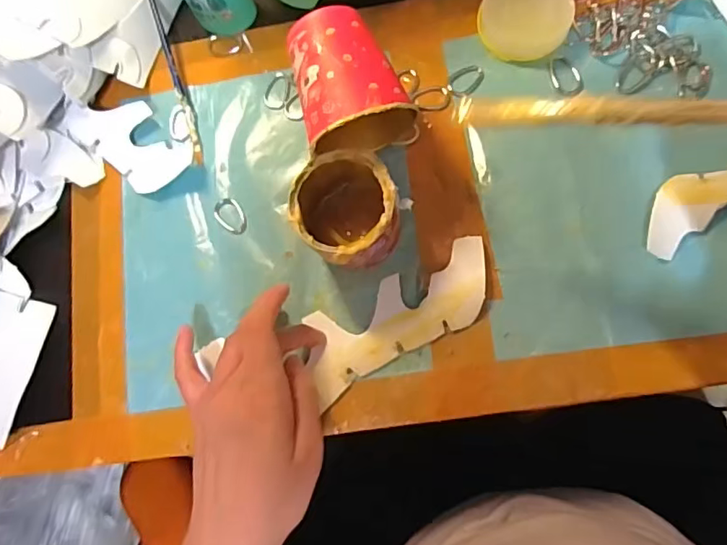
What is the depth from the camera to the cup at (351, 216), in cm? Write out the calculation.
Edges: (344, 150), (344, 266)
Physical span parallel to the image plane ~ 7.8 cm
Span in the image = 266 - 150 = 116 px
Focal length ~ 530 px
Depth = focal length * physical span / span in the image = 530 * 7.8 / 116 = 35.6 cm
